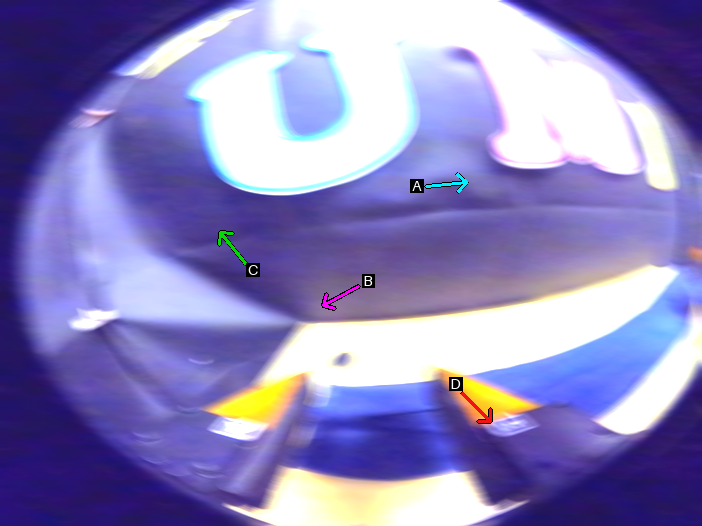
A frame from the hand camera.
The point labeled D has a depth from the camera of 6.2 centimeters.
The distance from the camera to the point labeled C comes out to 38.3 centimeters.
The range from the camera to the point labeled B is 47.0 centimeters.
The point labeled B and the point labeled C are 26.1 centimeters apart.
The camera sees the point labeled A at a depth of 28.0 centimeters.
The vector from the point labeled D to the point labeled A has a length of 31.6 centimeters.
